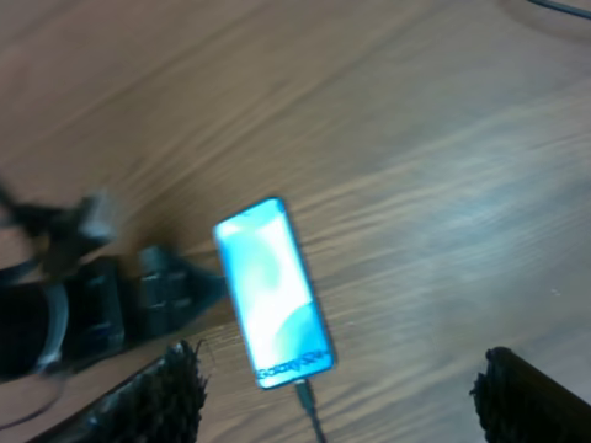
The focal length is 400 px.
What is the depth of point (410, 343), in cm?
31.8
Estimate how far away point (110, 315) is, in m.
0.27
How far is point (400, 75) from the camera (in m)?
0.35
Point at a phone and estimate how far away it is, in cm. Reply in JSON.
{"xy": [275, 303], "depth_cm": 35.4}
